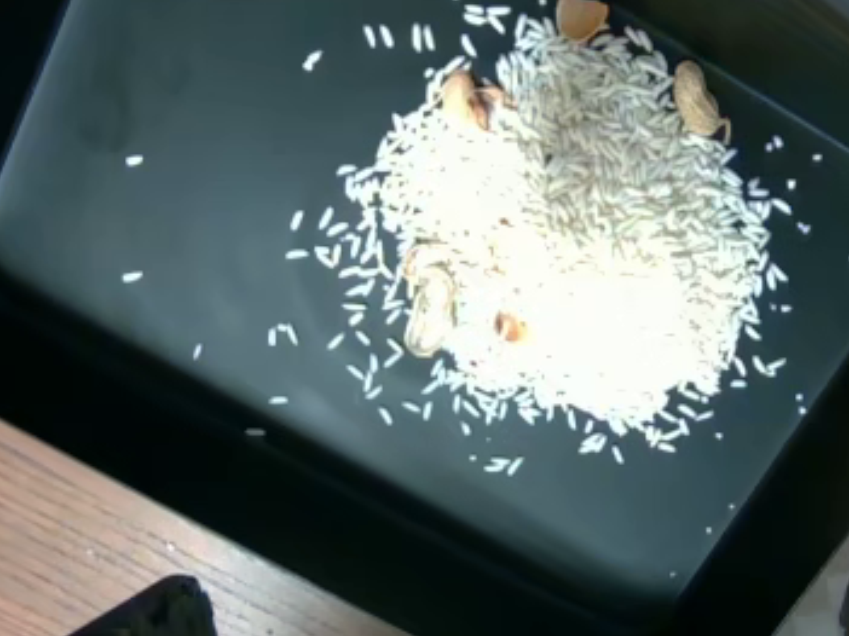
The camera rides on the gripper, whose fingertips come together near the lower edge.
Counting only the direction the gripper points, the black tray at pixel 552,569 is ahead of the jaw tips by 0.126 m.
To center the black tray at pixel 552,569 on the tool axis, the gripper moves 0.010 m to the right and 0.108 m down.
